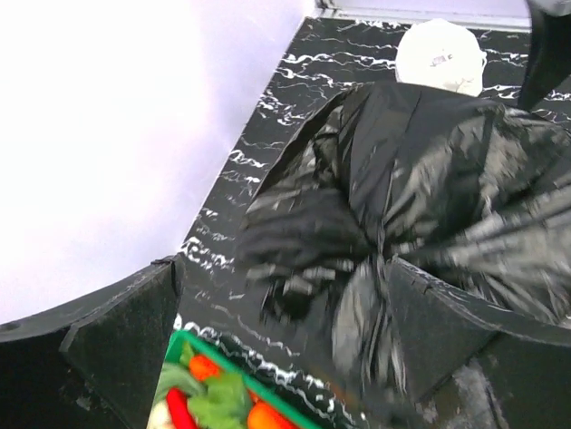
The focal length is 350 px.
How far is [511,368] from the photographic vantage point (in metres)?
0.07

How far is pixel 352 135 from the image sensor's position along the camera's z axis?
0.34 m

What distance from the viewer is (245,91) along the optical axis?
740 millimetres

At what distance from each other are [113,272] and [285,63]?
0.56 m

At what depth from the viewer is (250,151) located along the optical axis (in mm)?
744

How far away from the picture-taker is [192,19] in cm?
57.6

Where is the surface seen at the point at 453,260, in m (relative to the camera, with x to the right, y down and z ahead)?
(0.118, 0.033, 0.247)

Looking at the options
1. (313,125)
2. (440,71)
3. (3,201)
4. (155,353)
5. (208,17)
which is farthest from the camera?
(208,17)

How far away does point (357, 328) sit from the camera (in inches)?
9.73

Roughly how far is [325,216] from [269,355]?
14.69 inches

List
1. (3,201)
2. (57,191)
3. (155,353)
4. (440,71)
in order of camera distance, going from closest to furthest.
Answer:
(155,353)
(3,201)
(57,191)
(440,71)

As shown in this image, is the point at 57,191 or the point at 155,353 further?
the point at 57,191

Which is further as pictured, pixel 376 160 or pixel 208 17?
pixel 208 17

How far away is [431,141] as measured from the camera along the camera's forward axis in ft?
0.92

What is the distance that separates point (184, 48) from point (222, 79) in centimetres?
10.6

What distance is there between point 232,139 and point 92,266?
0.37 meters

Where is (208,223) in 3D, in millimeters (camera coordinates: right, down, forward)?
(-156, 19, 719)

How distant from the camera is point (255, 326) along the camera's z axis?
24.00 inches

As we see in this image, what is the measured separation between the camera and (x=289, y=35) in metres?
0.80

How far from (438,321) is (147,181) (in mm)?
584

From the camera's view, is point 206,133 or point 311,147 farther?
point 206,133

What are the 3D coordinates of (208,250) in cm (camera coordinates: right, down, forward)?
(-15.1, 7.2, 69.7)

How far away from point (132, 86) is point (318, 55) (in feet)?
1.36
